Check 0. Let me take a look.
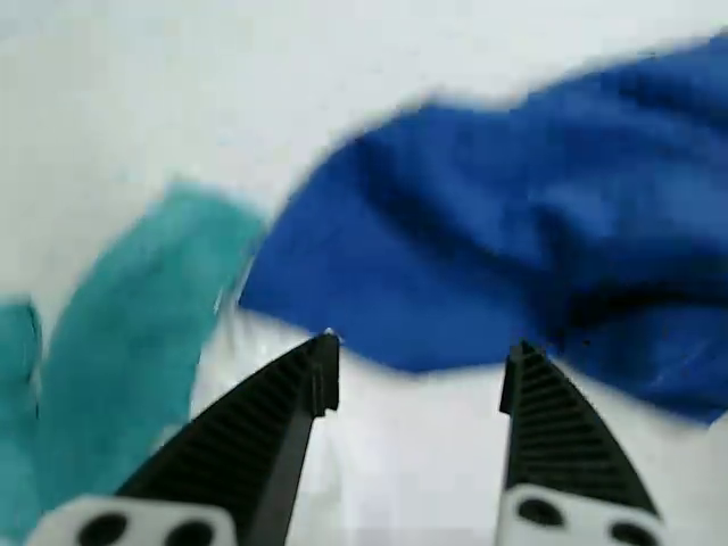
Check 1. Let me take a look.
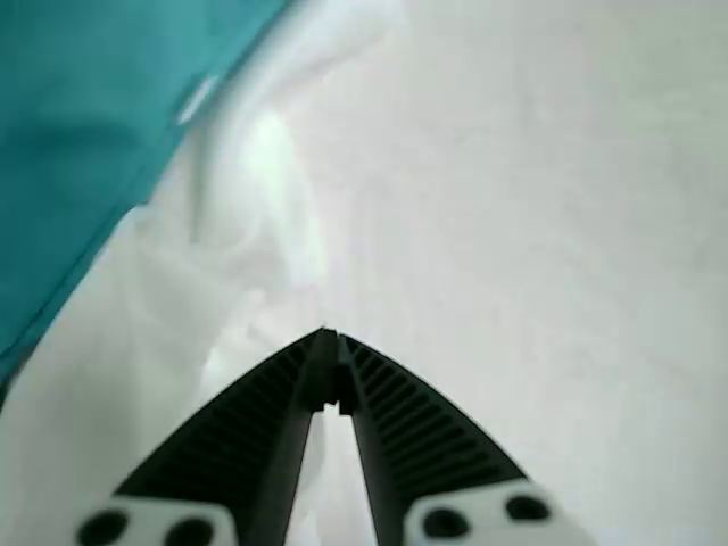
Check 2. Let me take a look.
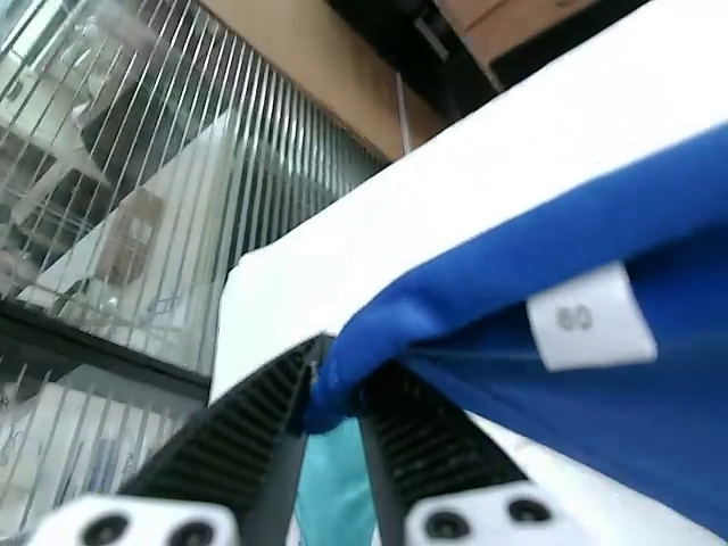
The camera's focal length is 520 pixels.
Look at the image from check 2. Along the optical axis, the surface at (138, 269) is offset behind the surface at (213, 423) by 58.7cm.
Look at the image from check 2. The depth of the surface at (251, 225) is 87.4cm.
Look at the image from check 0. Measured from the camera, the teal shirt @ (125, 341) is 27.9cm away.
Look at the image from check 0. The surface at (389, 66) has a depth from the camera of 26.8cm.
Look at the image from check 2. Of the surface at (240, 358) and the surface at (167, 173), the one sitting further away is the surface at (167, 173).
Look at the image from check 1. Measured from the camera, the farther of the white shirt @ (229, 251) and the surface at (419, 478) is the white shirt @ (229, 251).
